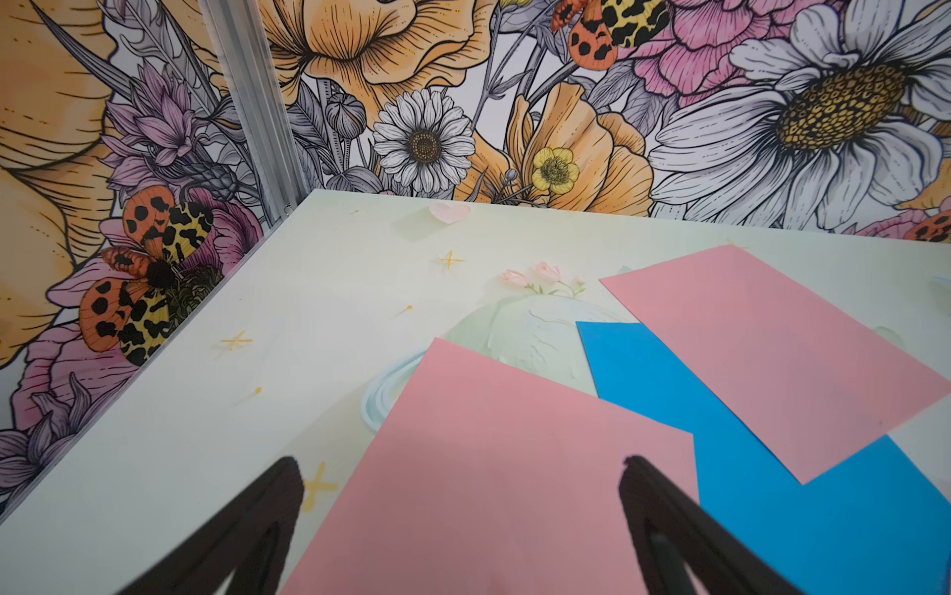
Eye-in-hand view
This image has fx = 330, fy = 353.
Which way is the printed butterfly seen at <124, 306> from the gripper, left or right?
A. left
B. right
A

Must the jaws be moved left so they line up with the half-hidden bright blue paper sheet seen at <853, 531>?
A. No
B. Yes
A

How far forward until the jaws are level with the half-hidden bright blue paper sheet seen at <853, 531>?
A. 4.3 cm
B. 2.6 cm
A

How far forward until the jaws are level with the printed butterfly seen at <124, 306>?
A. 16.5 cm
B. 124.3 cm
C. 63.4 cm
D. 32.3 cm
A

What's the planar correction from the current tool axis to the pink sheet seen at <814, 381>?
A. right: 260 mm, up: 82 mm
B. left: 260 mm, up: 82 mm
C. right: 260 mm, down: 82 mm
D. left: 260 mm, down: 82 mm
C

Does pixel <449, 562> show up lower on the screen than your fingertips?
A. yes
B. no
A

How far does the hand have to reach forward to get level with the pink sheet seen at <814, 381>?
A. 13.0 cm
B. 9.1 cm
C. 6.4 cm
A

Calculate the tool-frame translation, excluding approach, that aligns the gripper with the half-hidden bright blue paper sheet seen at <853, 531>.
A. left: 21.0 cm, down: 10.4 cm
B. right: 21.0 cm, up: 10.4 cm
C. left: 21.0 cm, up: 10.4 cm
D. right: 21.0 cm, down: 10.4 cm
D

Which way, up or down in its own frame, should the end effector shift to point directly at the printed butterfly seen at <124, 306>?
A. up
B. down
B

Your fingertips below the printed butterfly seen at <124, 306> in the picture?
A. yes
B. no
A

